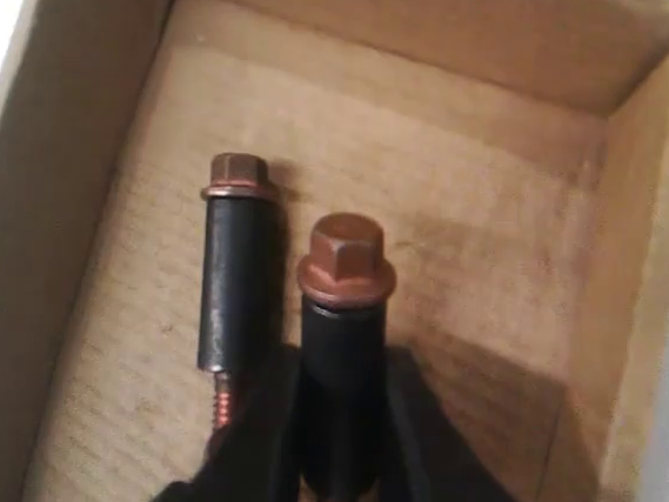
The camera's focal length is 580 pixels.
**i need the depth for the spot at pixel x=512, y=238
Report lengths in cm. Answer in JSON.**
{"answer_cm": 13.7}

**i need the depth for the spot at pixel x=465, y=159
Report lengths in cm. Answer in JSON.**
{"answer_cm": 14.2}

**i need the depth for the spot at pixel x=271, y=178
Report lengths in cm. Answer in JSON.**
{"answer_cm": 15.7}

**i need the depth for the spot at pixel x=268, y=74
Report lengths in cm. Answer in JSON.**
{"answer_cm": 16.2}

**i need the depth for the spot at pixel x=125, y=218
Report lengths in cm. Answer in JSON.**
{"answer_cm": 17.2}

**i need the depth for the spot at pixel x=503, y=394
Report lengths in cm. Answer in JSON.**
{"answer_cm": 13.5}

